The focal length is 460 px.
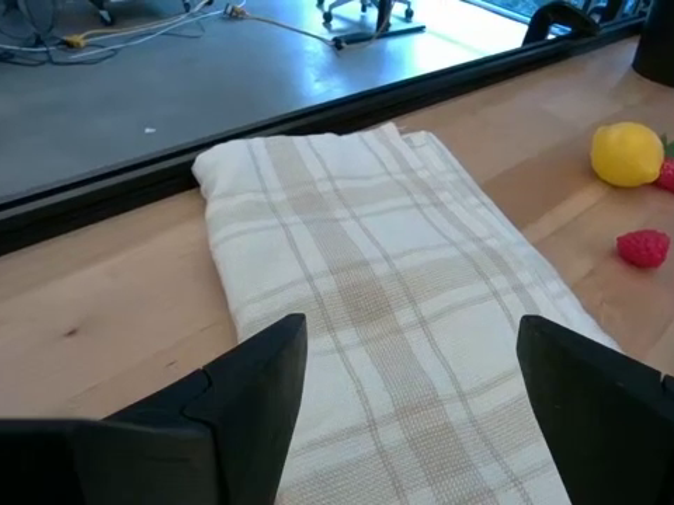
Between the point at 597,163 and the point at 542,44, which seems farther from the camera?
the point at 542,44

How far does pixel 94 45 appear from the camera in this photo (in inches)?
96.53

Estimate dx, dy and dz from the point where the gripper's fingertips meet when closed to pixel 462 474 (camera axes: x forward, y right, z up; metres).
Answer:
(0.054, 0.030, -0.062)

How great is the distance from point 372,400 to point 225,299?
0.095 m

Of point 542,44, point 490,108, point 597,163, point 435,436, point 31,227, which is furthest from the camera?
point 542,44

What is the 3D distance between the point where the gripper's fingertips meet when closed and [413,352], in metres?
0.097

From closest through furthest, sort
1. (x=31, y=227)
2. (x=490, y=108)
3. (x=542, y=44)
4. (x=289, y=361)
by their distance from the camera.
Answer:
(x=289, y=361), (x=31, y=227), (x=490, y=108), (x=542, y=44)

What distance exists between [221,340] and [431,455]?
108mm

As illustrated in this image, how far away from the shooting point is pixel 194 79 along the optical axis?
223.3 cm

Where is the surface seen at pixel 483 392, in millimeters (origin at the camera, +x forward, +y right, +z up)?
(189, 63, -60)

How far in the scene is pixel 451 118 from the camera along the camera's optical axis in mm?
389

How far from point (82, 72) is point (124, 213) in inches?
93.83

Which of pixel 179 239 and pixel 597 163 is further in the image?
pixel 597 163

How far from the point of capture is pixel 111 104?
6.579ft

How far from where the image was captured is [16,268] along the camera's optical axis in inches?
9.53

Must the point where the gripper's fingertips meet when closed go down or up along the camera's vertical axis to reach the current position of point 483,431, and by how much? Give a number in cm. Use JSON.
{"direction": "down", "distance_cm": 5.1}

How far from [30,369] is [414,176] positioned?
0.225 meters

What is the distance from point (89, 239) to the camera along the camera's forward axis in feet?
0.858

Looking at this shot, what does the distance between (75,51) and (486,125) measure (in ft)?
8.698

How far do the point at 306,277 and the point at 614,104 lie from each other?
1.277 ft

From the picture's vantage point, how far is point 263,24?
285.1 cm

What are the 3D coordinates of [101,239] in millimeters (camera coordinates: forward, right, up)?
(262, -132, 7)

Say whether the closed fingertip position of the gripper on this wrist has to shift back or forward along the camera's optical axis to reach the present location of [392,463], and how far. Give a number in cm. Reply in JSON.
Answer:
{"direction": "forward", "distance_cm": 5.6}

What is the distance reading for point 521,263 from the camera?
233 millimetres

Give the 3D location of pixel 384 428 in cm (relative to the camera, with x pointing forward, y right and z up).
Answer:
(17.5, 1.8, -6.8)

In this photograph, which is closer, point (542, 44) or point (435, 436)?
point (435, 436)

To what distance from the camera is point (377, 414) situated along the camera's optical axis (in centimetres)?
17.9
